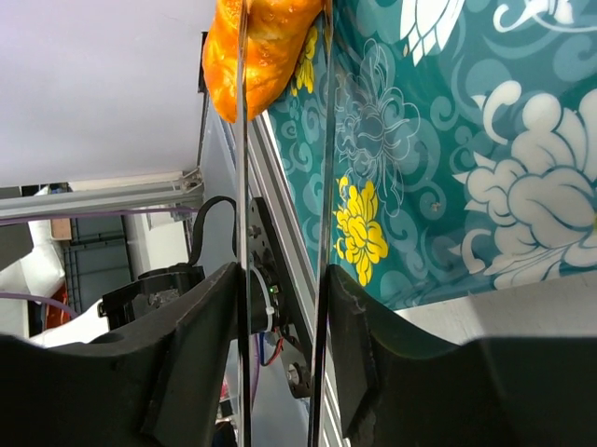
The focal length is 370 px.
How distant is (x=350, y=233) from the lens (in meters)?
0.225

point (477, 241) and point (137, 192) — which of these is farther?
point (137, 192)

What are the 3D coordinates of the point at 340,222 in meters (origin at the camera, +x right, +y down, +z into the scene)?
(0.027, -0.004, 0.233)

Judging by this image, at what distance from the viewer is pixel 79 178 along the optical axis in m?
0.588

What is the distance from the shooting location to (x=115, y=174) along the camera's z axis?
2.004 feet

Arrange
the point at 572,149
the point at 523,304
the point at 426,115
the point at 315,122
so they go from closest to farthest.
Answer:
the point at 572,149 → the point at 523,304 → the point at 426,115 → the point at 315,122

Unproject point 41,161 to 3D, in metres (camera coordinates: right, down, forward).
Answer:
(-0.377, -0.099, 0.529)

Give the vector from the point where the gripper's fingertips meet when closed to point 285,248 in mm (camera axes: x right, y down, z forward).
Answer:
(-6, 2, 201)

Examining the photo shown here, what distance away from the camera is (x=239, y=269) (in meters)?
0.135

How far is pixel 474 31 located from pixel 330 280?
101mm

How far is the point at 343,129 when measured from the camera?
0.212m

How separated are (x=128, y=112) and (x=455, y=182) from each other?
49.2 cm

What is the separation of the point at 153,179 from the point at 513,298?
0.620 meters

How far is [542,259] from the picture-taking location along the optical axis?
0.113 meters

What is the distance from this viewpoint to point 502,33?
0.119 metres

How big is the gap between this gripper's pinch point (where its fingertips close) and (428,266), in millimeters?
69

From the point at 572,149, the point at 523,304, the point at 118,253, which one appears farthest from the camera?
the point at 118,253

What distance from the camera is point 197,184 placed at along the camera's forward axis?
0.650 meters

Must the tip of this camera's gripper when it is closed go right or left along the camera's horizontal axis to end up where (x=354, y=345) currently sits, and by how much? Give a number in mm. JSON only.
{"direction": "right", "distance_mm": 18}

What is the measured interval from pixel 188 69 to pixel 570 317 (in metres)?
0.493

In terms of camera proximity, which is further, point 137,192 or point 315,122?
point 137,192

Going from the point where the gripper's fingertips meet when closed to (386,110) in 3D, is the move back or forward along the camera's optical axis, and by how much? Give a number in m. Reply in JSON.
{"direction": "forward", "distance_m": 0.026}

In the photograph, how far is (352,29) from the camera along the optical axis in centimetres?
18.9

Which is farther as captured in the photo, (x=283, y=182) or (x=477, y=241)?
(x=283, y=182)

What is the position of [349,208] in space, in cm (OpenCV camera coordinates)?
(3.0, -1.3, 22.1)

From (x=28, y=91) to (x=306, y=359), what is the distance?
17.44 inches

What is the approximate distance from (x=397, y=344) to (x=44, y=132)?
57.4 centimetres
